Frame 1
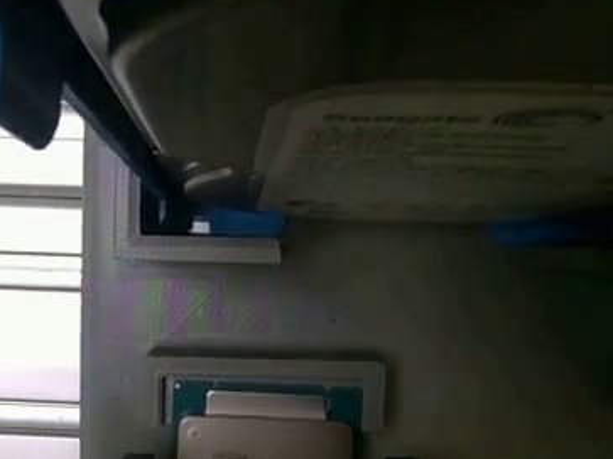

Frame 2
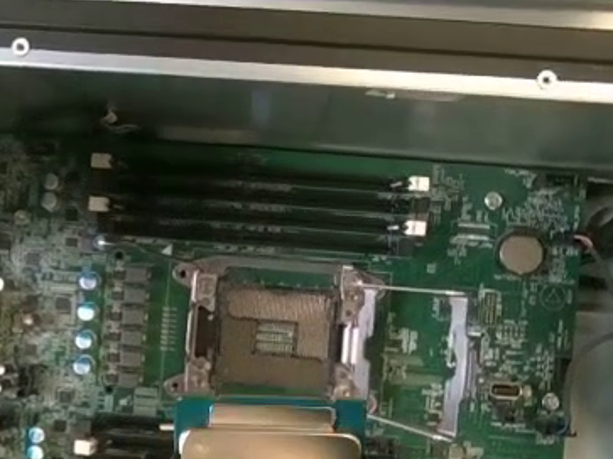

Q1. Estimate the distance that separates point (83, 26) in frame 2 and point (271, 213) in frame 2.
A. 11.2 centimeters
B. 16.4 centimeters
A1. B.

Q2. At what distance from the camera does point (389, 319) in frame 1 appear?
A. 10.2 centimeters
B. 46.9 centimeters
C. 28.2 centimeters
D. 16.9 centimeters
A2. D.

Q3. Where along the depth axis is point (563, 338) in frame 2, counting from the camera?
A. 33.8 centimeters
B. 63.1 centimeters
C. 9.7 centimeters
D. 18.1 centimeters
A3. A.

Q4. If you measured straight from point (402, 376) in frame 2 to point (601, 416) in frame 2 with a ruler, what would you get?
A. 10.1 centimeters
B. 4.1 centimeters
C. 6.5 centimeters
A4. A.

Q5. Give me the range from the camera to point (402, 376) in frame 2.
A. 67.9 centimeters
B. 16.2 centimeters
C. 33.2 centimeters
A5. C.

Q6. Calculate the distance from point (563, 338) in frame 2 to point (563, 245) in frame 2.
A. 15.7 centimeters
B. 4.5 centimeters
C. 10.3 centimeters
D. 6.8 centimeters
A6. B.

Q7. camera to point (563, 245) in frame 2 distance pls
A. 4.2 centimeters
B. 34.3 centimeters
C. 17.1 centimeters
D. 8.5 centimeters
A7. B.

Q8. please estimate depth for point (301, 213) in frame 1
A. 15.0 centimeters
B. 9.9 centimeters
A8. A.

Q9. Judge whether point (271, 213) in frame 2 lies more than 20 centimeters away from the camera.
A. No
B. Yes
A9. B.

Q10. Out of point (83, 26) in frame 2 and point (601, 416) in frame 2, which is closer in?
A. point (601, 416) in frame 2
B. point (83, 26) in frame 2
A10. B.

